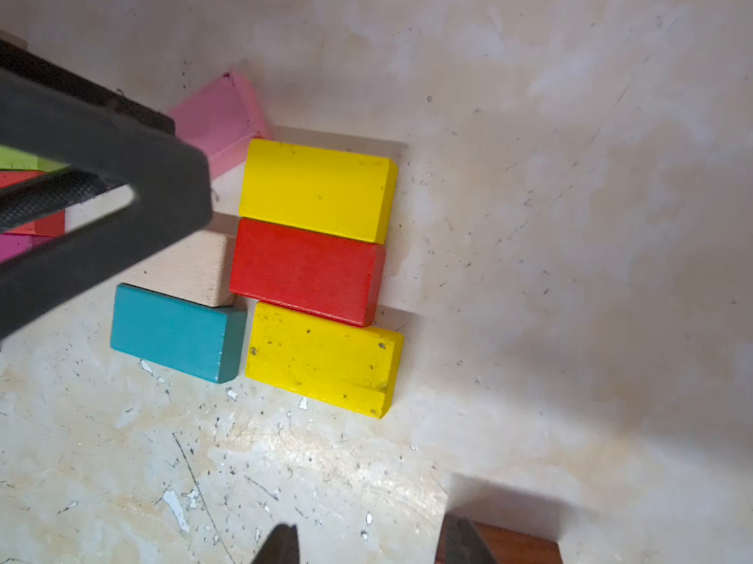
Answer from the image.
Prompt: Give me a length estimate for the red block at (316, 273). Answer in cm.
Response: Looks like 6.3cm.

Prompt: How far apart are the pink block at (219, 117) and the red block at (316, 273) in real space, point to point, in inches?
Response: They're about 3.0in apart.

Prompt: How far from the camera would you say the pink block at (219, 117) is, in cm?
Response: 17.9cm from the camera.

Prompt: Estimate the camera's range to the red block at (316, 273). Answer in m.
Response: Around 0.167m.

